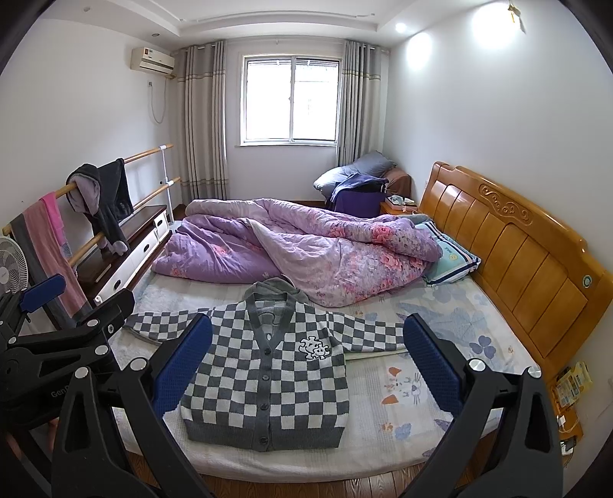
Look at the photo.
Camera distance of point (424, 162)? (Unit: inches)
85.3in
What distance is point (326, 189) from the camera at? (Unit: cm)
285.0cm
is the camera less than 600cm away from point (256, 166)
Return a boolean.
True
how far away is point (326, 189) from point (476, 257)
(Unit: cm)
198.2cm
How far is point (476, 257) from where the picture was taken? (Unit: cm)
124.8cm
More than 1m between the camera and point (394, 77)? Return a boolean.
True
